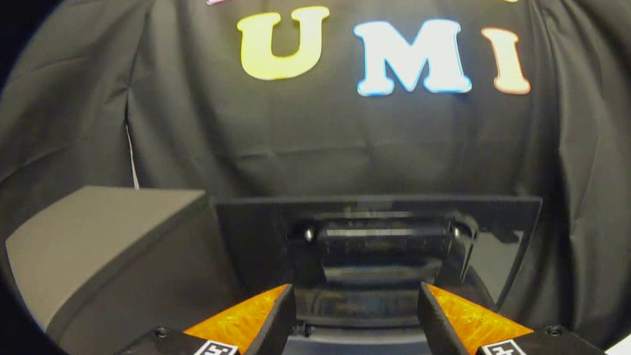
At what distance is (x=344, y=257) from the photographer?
246 mm

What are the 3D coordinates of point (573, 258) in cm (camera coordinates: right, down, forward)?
(74.8, 27.2, 41.8)

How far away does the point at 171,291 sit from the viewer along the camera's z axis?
214mm

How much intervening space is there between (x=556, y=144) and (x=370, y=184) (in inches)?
26.20

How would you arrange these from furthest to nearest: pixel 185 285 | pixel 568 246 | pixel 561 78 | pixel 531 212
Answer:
1. pixel 561 78
2. pixel 568 246
3. pixel 185 285
4. pixel 531 212

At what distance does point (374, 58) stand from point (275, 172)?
1.784ft

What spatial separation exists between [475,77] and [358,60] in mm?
390

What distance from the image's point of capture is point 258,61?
2.648 feet

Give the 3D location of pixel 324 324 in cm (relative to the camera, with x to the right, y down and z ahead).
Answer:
(0.3, 22.2, 28.8)

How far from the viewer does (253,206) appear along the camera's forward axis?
251 millimetres

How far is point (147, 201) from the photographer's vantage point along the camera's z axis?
0.294m

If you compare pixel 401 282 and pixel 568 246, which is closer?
pixel 401 282

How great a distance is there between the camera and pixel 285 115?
2.730ft

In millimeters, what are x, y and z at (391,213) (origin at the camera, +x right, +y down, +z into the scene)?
(68, 37, 222)

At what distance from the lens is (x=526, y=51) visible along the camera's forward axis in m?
0.580

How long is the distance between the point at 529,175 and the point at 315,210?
87.6cm

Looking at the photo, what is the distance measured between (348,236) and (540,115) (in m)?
0.901

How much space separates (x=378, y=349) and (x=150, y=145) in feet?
3.404

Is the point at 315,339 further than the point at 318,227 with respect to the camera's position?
Yes

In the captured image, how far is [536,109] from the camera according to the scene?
0.624 m

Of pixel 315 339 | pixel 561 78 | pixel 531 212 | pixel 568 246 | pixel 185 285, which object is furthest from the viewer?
pixel 561 78

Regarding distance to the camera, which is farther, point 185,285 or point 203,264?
point 203,264

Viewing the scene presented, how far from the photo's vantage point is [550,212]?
0.589 metres
